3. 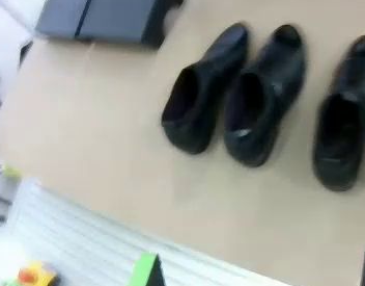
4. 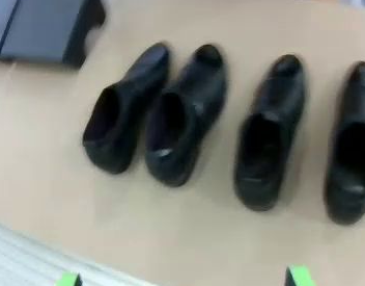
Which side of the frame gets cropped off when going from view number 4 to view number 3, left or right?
Right
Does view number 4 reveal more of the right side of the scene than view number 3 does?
Yes
